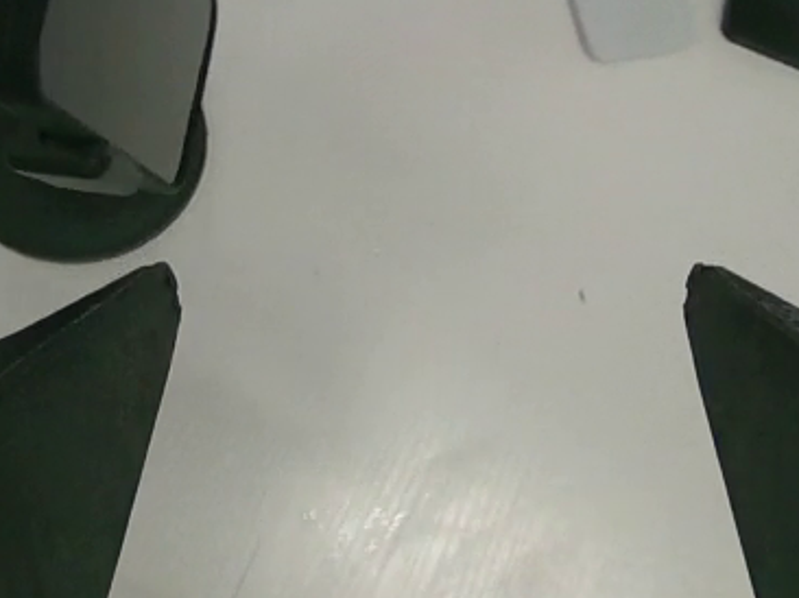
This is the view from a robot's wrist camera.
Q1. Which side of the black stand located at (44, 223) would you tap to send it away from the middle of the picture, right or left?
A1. right

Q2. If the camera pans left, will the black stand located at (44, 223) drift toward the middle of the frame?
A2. yes

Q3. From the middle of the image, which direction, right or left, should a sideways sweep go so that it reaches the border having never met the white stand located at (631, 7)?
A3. left

